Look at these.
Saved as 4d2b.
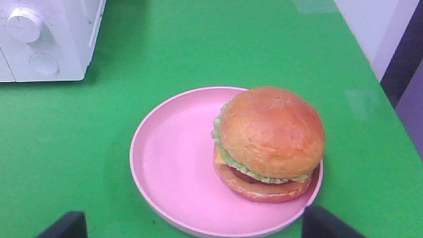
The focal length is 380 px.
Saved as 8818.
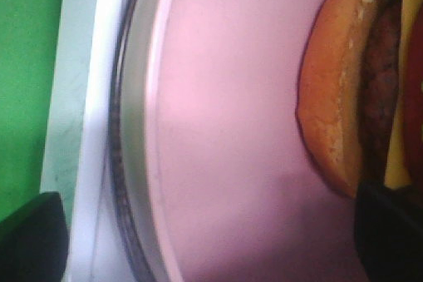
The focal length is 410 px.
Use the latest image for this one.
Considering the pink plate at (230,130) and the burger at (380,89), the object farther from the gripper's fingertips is the burger.
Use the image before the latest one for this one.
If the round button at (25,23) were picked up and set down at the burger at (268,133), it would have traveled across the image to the right.
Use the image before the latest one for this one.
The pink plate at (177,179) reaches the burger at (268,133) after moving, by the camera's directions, 3.2 inches to the right, 2.0 inches up and 3.4 inches back.
